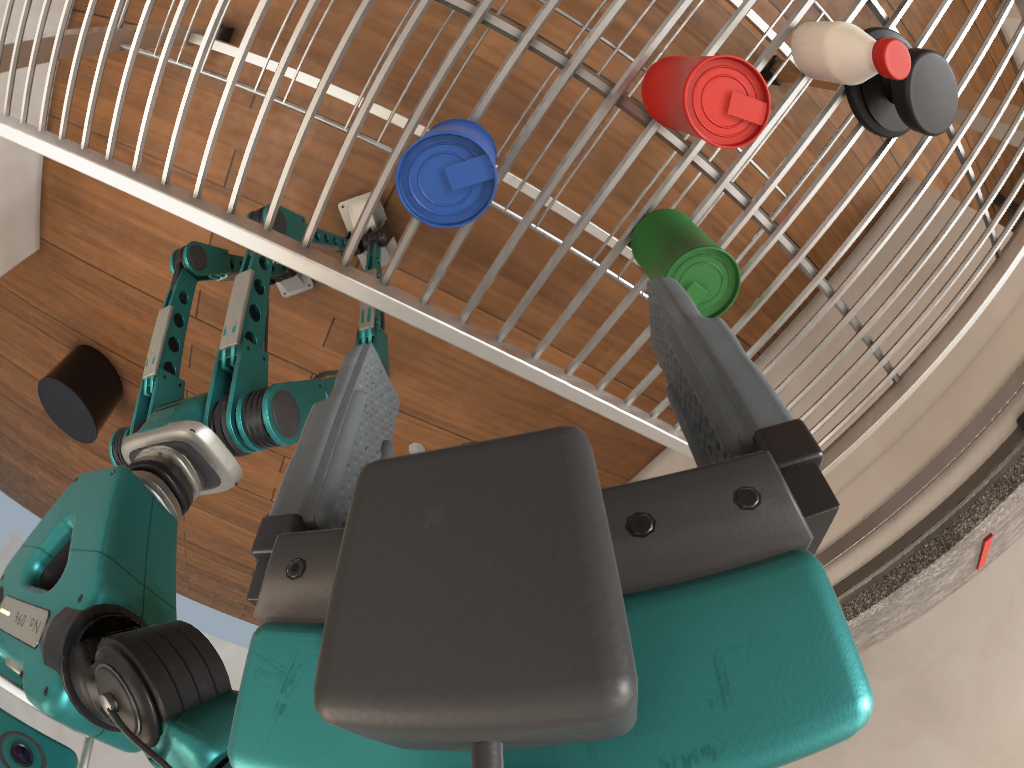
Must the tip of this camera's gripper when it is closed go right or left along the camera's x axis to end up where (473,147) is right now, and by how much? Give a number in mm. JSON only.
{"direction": "left", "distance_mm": 20}

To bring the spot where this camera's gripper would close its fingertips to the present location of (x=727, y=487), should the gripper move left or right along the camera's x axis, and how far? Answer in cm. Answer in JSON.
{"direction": "right", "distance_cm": 3.4}

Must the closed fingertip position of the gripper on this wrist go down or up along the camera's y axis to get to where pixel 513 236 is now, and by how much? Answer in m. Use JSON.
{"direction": "up", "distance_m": 0.093}

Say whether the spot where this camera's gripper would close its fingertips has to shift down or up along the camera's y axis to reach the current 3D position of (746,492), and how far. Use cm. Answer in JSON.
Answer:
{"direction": "down", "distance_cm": 3.1}

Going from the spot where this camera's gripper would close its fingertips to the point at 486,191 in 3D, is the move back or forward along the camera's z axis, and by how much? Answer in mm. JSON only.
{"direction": "forward", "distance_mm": 70}

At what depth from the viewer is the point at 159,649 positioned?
0.213 m

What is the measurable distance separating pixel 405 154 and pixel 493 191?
0.050 m

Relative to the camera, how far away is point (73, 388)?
1.142m

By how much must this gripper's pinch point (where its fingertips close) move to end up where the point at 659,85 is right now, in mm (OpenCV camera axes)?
(87, -164, 66)

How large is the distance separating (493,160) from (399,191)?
0.052 meters

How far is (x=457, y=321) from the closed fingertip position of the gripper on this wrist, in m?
0.212

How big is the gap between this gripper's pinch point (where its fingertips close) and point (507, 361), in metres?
0.215

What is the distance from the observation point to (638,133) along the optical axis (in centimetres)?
100.4

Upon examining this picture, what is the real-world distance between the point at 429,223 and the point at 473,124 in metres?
0.085

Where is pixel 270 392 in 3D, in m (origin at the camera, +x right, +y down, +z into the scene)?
(-0.305, 0.011, 0.525)

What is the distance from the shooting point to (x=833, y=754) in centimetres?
131.8

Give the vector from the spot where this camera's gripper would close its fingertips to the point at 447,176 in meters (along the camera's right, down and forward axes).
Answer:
(-0.034, -0.094, 0.062)

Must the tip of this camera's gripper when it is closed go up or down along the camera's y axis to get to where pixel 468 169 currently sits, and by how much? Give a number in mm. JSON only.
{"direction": "up", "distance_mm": 97}

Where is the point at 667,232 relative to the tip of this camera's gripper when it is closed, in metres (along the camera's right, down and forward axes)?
(0.101, -0.085, 0.120)

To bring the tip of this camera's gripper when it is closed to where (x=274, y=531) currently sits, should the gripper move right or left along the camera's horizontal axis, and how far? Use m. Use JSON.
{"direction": "left", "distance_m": 0.055}
